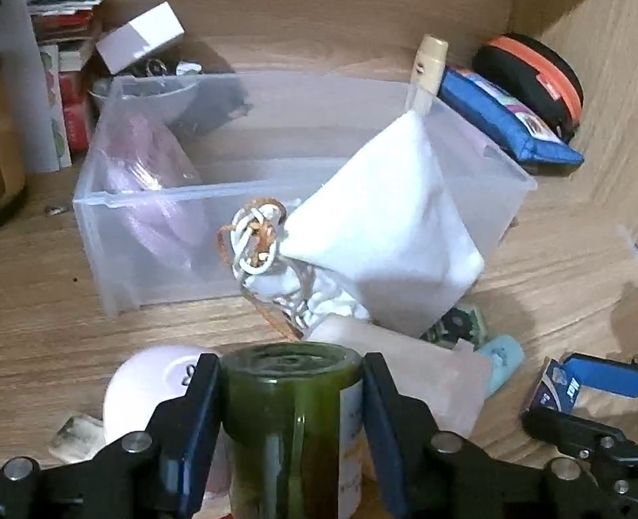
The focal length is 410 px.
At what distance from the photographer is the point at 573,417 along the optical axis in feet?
0.518

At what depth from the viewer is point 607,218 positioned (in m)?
0.381

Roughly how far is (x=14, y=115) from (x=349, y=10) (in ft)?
1.165

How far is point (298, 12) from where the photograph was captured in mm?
380

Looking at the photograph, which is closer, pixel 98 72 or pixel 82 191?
pixel 82 191

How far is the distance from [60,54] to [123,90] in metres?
0.068

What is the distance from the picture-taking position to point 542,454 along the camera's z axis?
17.4 cm

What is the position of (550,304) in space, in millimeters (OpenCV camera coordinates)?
(168, 32, 262)

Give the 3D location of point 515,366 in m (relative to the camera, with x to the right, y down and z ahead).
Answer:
(0.110, 0.059, 0.204)

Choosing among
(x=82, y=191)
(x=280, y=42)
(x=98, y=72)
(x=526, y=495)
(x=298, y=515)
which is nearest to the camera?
(x=526, y=495)

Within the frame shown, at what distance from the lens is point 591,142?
1.285 feet

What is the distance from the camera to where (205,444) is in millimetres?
84

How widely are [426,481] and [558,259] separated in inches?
11.85

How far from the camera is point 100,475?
62mm

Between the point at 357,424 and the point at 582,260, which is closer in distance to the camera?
the point at 357,424

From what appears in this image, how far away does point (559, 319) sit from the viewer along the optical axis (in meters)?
0.251

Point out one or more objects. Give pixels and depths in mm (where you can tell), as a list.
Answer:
- white pouch (392, 224): 160 mm
- clear plastic container (133, 204)
- dark green glass bottle (292, 430)

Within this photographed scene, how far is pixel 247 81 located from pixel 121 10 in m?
0.174
